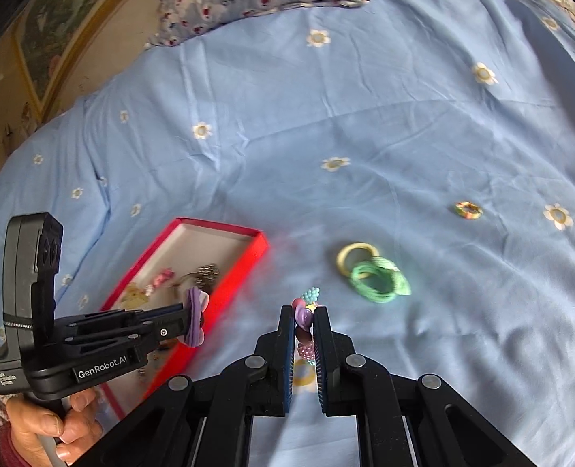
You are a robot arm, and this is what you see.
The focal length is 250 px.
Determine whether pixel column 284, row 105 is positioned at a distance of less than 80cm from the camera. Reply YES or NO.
YES
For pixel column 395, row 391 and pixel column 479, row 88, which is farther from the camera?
pixel column 479, row 88
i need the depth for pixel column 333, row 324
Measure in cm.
20.2
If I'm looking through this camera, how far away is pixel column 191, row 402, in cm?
5.7
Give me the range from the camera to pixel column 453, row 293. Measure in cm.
16.4
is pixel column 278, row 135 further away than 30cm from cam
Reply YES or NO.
YES
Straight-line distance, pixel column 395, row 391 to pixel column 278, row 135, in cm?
48.6
